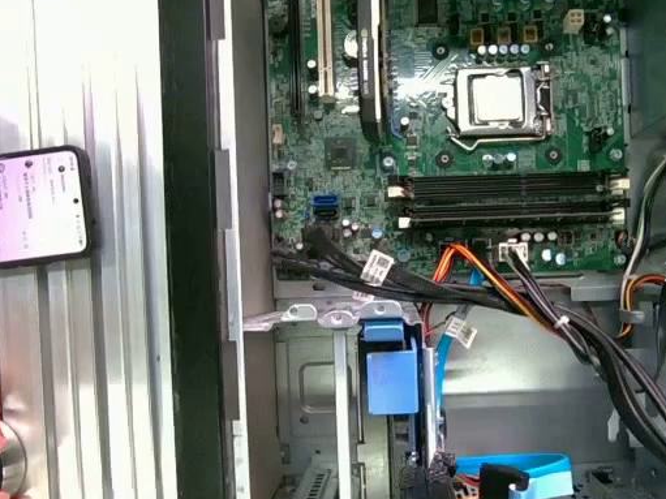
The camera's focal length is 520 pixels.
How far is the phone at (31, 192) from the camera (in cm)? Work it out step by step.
Actual size ≈ 7.9 cm
Opposite edges: (30, 151), (35, 263)
Size in pixels = √((35 - 30)² + (263 - 151)²) = 112 px
Depth = focal length · actual size / size in pixels = 520 · 7.9 / 112 = 36.7 cm
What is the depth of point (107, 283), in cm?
37.5
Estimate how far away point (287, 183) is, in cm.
34.8
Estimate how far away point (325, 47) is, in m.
0.34
